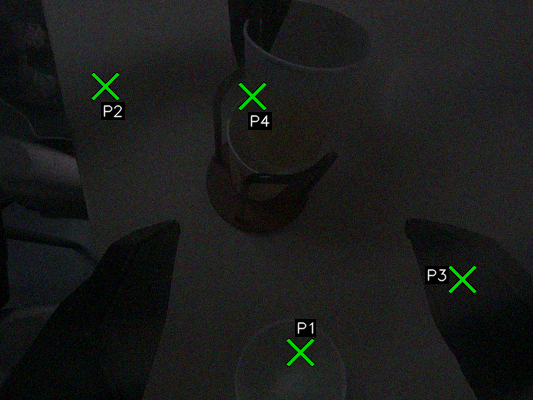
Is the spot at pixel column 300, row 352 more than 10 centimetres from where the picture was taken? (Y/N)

Y

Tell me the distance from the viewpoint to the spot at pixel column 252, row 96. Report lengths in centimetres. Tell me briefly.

Roughly 20.0 centimetres.

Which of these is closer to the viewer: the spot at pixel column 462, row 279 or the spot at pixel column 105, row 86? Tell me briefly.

The spot at pixel column 462, row 279 is in front.

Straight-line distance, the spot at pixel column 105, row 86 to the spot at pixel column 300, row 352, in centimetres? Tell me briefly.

Around 33.2 centimetres, point to point.

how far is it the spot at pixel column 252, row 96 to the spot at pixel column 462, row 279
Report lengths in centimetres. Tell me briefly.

Looks like 15.8 centimetres.

